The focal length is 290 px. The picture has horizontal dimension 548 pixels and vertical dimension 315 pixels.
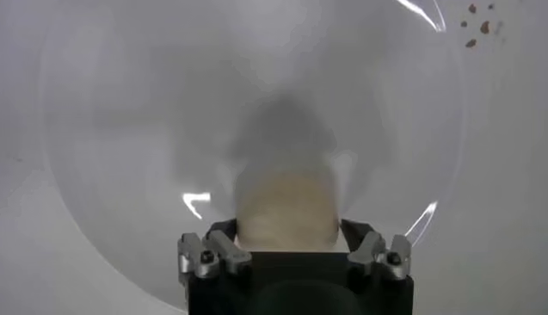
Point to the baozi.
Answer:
(286, 201)

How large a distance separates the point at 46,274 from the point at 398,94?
0.325 metres

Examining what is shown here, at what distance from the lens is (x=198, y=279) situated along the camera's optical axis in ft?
0.467

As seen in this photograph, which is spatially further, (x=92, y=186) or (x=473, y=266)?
(x=473, y=266)

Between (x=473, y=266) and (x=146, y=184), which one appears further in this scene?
(x=473, y=266)

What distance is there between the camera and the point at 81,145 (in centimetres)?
20.9

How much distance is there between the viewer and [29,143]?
22.2 cm

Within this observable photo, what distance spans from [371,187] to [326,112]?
76mm

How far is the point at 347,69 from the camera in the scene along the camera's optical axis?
0.780 ft

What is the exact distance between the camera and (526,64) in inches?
10.15

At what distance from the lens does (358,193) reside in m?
0.246

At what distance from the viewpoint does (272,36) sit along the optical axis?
0.229 metres

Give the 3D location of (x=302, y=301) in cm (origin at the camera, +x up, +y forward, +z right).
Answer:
(-6.4, 12.5, 1.3)

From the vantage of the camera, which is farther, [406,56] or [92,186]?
[406,56]

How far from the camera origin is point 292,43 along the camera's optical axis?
0.759 ft

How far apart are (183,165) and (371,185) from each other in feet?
0.522

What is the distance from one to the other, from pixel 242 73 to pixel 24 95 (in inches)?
6.56

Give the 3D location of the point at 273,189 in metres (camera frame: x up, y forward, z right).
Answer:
(-0.026, 0.234, -0.001)
